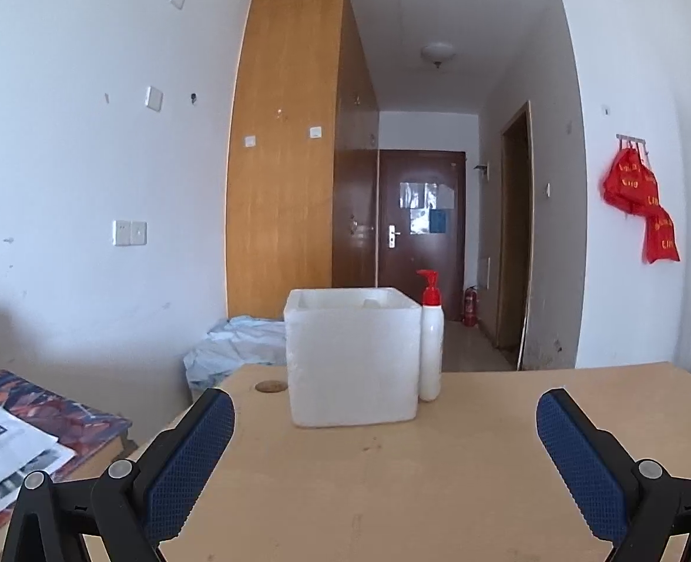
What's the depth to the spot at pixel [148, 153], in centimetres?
about 116.8cm
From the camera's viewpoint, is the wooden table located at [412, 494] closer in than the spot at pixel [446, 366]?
yes
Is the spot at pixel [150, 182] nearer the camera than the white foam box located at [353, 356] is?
no
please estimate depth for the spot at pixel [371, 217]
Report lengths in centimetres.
about 342.2cm
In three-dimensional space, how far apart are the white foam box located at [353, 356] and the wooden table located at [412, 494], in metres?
about 0.182m
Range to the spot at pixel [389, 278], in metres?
about 4.181m
